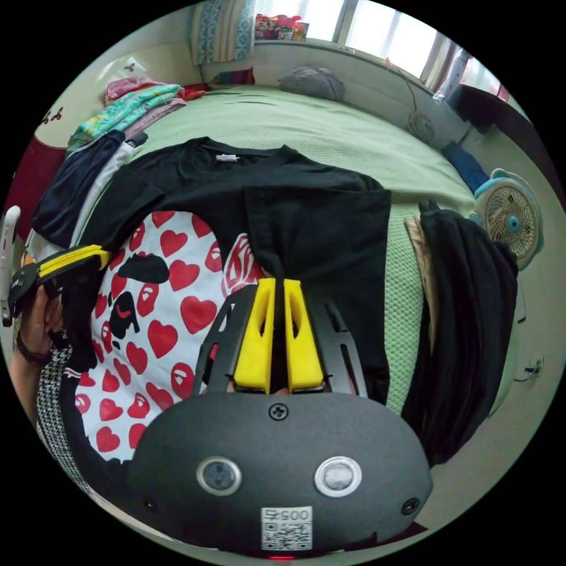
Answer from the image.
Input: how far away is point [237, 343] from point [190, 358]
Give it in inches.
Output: Approximately 3.9in.
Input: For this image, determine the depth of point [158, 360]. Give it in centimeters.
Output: Approximately 12.9cm.
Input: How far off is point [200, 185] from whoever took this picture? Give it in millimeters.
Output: Approximately 196mm.
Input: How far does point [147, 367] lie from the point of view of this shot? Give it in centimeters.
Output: Approximately 12.7cm.
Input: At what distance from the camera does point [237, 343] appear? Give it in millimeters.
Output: Approximately 72mm.
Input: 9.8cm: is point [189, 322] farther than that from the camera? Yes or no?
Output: Yes.
